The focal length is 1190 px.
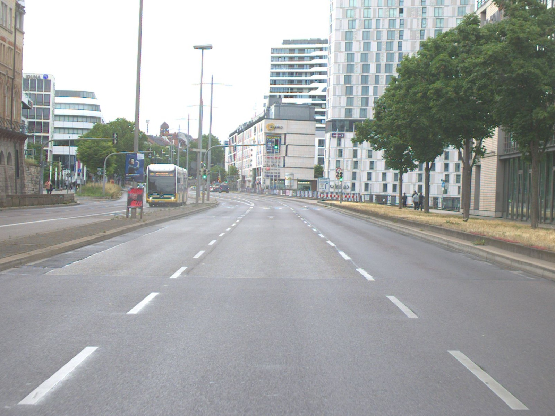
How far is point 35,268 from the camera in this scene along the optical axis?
21.9m

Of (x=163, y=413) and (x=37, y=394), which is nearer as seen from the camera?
(x=163, y=413)

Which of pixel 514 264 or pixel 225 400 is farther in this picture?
pixel 514 264

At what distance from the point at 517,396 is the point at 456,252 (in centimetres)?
2105

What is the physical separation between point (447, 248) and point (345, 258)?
18.3ft

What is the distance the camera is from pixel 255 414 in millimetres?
8000

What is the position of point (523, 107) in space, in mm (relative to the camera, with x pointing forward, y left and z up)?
(42768, -8852, 3591)

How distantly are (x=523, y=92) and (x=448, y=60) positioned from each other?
1192cm

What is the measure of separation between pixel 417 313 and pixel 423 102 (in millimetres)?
44458

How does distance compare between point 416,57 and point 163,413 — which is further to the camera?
point 416,57

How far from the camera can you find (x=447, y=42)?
56.7 m

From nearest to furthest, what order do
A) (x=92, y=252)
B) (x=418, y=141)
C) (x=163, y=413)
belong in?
(x=163, y=413), (x=92, y=252), (x=418, y=141)

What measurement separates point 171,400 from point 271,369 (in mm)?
1717

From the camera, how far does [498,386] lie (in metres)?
9.23

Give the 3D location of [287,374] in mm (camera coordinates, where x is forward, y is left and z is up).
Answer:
(9839, -81, -1369)

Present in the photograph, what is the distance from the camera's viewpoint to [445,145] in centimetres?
7228

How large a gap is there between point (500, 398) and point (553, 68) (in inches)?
1349

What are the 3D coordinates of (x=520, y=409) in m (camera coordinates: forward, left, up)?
(8.42, -1.72, -1.42)

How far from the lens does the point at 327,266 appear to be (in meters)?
23.9

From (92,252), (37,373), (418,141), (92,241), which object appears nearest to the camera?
(37,373)

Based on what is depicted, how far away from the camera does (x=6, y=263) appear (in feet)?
69.8

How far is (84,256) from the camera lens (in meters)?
26.0

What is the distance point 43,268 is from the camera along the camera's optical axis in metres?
21.9
